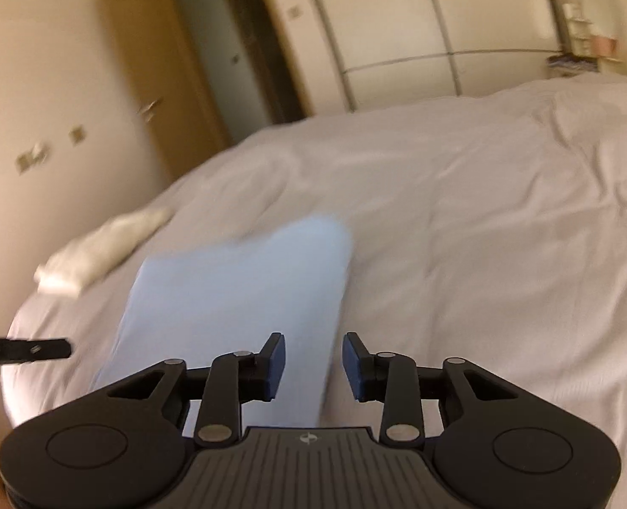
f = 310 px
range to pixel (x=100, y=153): 1.48 metres
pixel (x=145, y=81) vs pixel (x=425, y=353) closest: pixel (x=425, y=353)
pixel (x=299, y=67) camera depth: 1.91 metres
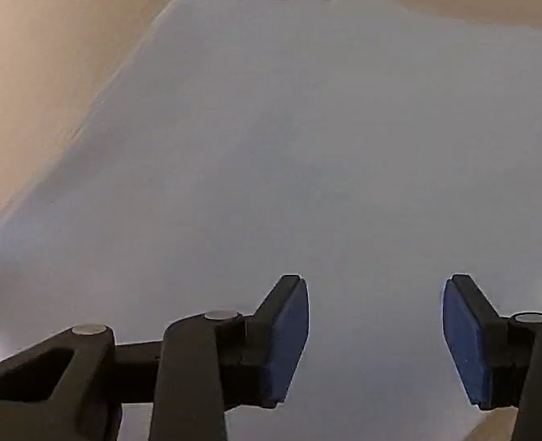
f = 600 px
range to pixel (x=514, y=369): 0.09 metres
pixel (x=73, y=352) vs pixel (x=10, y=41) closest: pixel (x=73, y=352)
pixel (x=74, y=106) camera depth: 1.21 metres
